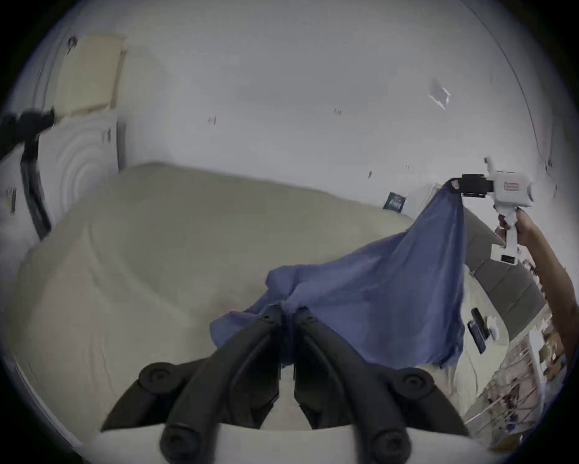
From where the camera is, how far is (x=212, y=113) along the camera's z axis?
72.5 centimetres

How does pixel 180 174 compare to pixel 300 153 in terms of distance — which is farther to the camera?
pixel 300 153

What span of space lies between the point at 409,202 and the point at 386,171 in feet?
1.207

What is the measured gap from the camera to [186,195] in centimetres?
60.0

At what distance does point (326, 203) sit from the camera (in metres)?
0.909

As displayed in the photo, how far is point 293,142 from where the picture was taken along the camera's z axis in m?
0.866

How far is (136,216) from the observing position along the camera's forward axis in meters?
0.419

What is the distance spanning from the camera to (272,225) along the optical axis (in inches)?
23.20

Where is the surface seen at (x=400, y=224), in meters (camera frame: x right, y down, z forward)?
(0.723, -0.054, 1.007)

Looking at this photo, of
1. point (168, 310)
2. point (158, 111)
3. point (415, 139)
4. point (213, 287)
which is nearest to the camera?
point (168, 310)

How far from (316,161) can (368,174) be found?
1.171 ft

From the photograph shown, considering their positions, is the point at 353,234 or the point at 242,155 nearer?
the point at 353,234

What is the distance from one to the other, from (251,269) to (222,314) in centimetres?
13.2

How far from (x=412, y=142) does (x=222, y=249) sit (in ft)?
4.117

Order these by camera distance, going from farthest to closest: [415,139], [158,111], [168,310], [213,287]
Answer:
[415,139] → [158,111] → [213,287] → [168,310]

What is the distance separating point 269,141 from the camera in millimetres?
853

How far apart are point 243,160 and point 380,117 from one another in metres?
0.833

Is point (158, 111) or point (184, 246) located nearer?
point (184, 246)

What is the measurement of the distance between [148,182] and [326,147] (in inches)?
36.24

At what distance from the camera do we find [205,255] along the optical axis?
39.5cm

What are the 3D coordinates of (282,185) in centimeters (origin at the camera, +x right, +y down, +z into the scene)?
(-4.2, -26.7, 97.7)

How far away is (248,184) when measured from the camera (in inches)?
33.64

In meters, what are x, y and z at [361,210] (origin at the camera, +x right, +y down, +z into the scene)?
(0.420, -0.125, 0.976)
